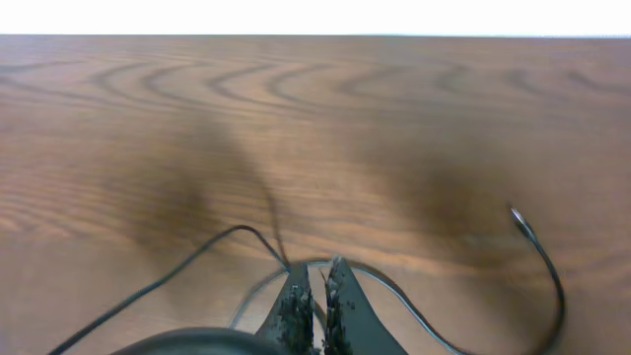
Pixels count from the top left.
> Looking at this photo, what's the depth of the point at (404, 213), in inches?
About 14.7 in.
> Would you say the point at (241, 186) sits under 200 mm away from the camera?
No.
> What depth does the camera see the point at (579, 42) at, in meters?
About 0.444 m.
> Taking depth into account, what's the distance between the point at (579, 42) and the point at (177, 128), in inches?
About 22.8 in.
